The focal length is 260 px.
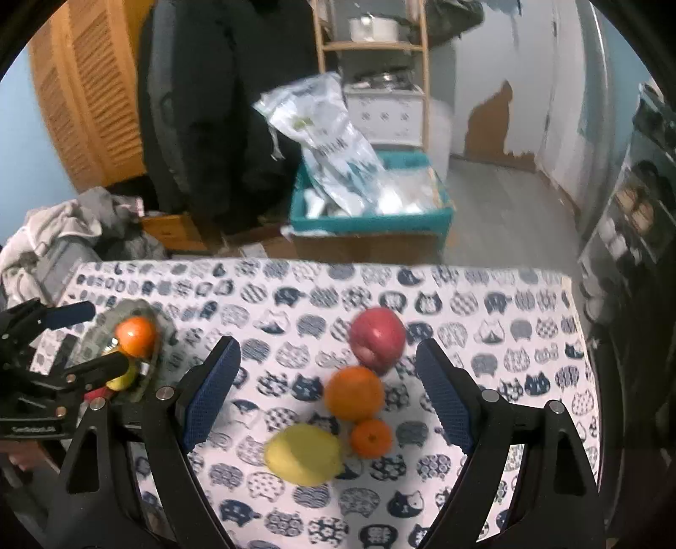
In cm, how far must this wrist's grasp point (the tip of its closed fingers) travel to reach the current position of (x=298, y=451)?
14.9

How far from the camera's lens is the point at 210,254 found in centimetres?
99.1

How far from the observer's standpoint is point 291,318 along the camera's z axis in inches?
14.14

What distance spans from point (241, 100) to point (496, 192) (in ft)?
4.184

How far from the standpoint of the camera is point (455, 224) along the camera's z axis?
3.254 feet

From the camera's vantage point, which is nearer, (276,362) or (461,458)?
(461,458)

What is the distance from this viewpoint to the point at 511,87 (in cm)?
91.5

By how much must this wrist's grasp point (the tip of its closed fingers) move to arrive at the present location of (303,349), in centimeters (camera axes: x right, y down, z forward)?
(-3.1, 6.3, 20.1)

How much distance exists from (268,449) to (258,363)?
12.5 cm

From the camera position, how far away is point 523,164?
1.257 meters

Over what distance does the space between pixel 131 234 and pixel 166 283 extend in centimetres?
69.7

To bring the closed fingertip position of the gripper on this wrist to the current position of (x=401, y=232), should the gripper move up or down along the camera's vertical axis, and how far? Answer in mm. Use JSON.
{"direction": "up", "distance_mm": 121}

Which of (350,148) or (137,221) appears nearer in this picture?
(350,148)

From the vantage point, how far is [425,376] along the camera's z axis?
100 millimetres

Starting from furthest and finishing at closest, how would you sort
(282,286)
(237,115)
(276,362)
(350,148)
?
(350,148) > (237,115) > (282,286) > (276,362)

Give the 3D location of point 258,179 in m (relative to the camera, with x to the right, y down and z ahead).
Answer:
(-0.186, -0.254, 0.660)

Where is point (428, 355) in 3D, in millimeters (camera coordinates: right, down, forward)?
(43, 35, 100)

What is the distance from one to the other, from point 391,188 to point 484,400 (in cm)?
52.4

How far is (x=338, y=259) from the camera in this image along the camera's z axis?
0.604 m

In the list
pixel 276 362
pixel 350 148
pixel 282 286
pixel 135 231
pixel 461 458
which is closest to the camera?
pixel 461 458

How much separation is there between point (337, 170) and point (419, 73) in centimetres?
58.0

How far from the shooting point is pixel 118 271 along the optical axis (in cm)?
46.2

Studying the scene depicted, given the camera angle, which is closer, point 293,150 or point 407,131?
point 293,150

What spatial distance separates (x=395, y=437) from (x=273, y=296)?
25.7 centimetres

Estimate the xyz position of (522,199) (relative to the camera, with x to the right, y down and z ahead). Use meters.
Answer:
(1.063, -0.402, 1.078)

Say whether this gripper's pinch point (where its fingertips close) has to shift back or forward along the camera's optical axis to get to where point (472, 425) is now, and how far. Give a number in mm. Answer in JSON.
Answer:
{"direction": "back", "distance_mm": 68}

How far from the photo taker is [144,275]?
1.447 feet
